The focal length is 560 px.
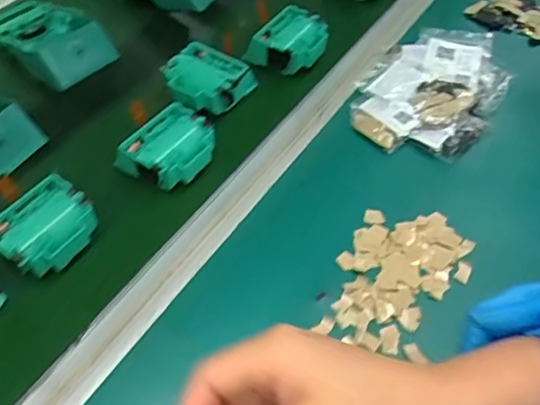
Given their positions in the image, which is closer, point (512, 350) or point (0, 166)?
point (512, 350)

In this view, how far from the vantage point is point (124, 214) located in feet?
1.928

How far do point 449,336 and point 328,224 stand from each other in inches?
6.20

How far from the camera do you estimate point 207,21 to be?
2.316 ft

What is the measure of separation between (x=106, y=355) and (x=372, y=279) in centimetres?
21.8

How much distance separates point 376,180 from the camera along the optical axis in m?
0.567

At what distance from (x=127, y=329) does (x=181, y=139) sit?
0.578 ft

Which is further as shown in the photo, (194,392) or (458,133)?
(458,133)

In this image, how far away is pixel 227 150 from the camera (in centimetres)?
58.4

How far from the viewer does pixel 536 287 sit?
0.349m

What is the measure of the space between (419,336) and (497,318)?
11.0 centimetres

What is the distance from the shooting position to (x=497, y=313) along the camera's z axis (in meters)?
0.337

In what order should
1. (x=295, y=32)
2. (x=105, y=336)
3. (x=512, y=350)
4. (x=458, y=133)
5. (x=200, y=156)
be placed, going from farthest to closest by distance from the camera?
(x=295, y=32) → (x=458, y=133) → (x=200, y=156) → (x=105, y=336) → (x=512, y=350)

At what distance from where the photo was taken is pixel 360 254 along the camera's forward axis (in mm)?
480

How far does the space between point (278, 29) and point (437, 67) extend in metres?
0.182

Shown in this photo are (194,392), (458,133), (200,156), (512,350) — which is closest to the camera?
(194,392)

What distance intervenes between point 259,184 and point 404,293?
18.8 centimetres

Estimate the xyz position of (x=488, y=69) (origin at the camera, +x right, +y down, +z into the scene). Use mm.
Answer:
(244, -148, 615)

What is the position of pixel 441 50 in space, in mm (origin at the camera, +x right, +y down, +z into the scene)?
(194, -171, 619)

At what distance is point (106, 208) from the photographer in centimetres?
58.1

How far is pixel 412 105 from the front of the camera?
0.570 m

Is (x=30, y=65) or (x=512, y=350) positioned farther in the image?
(x=30, y=65)

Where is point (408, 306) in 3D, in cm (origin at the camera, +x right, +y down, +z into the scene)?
(11.3, 8.4, 45.6)
